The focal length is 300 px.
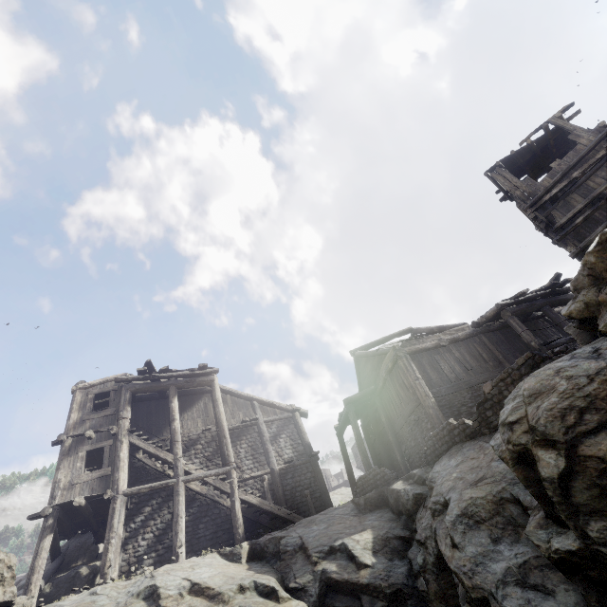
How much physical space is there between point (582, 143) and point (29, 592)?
24.8 m

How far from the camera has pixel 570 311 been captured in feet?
16.9

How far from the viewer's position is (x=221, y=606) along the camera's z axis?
8.15 meters

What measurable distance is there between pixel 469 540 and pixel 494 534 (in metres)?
0.50

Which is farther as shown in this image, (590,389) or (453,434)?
(453,434)

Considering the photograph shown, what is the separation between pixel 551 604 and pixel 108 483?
15110mm

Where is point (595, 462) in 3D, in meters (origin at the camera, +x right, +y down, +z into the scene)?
(3.18, 1.73, 3.31)

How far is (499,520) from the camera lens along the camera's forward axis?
5.82 m

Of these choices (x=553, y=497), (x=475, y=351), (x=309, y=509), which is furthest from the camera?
(x=475, y=351)

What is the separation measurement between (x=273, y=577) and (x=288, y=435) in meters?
9.01

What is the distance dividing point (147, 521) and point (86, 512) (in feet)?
8.44

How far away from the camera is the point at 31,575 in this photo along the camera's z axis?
1047cm

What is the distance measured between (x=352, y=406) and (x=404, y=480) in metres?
7.49

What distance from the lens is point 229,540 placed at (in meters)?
14.3

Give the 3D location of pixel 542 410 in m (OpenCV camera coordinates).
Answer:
(3.14, 1.40, 3.99)

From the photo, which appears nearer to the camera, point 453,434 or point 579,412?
point 579,412

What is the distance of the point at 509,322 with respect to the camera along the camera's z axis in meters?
14.8

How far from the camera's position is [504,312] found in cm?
1526

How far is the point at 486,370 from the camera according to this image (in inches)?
602

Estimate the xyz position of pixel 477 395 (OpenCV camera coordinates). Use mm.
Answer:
(8176, 4300, 14258)

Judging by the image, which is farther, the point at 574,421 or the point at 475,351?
the point at 475,351

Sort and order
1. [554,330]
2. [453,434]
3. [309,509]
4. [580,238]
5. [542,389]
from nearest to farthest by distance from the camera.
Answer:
[542,389] → [453,434] → [580,238] → [309,509] → [554,330]

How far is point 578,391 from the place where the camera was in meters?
3.83
